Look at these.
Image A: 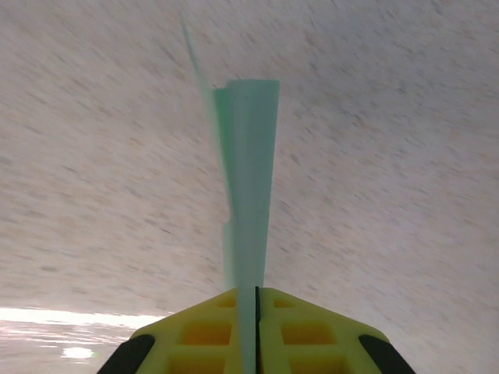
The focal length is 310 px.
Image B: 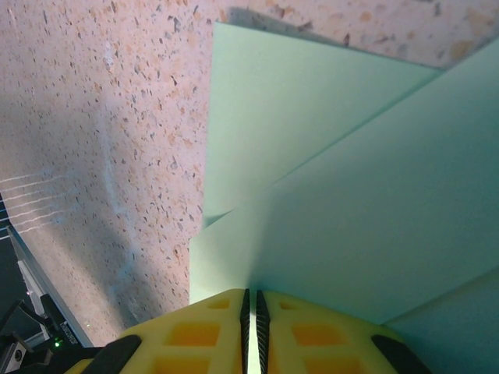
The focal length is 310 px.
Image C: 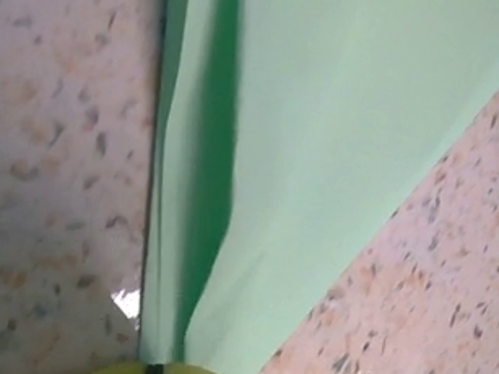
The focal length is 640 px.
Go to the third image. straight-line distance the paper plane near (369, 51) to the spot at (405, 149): 2.2 cm.
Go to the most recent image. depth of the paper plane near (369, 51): 11.2 cm.
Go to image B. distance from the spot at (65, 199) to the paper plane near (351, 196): 22.2 cm.
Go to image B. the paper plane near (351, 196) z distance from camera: 6.2 cm.
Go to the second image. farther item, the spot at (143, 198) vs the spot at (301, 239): The spot at (143, 198).
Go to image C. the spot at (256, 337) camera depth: 10.8 cm.
